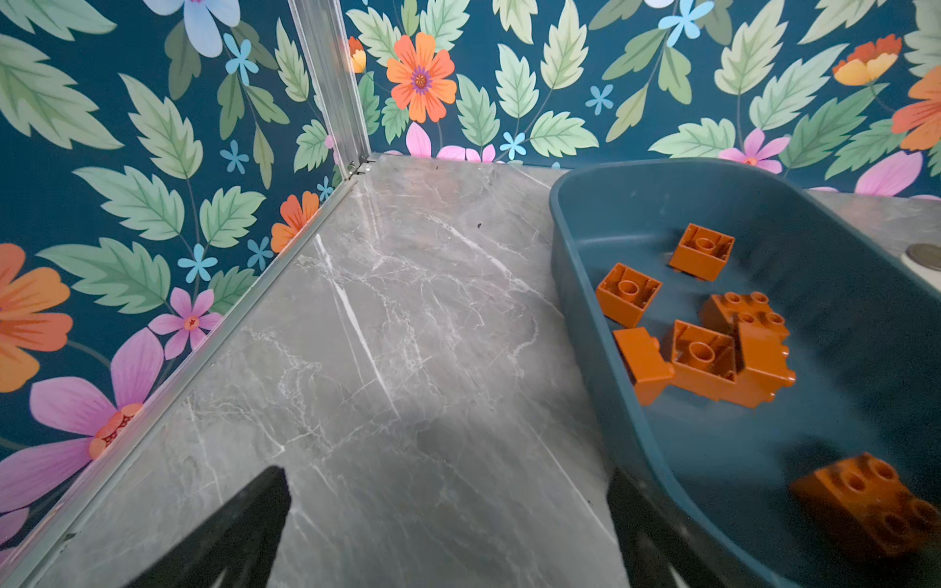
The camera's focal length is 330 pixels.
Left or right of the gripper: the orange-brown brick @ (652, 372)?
right
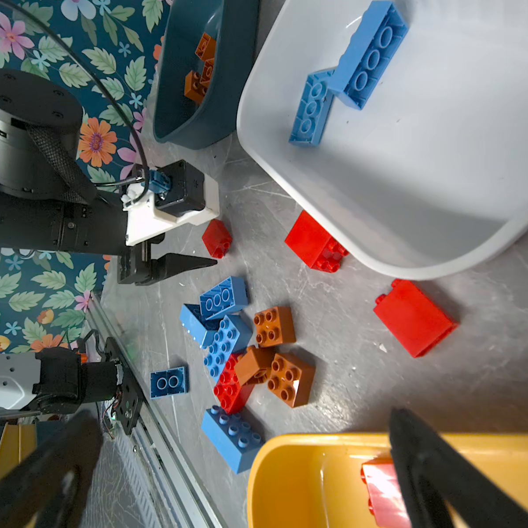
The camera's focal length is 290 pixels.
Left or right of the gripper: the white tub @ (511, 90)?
right
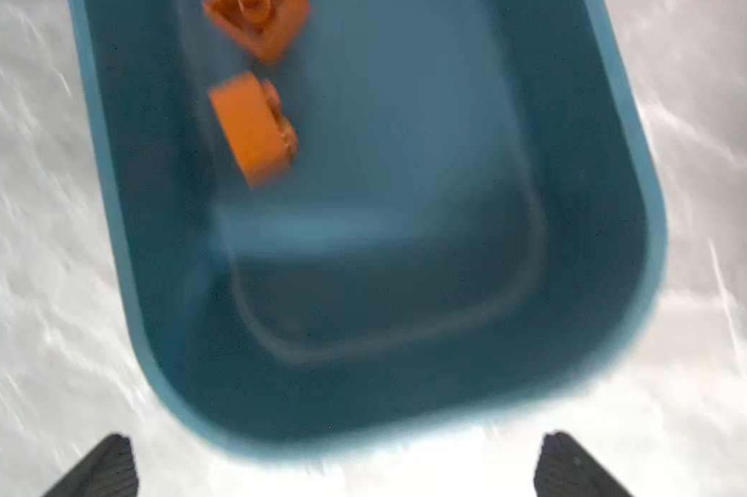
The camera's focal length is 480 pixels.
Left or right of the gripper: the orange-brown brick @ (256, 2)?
left
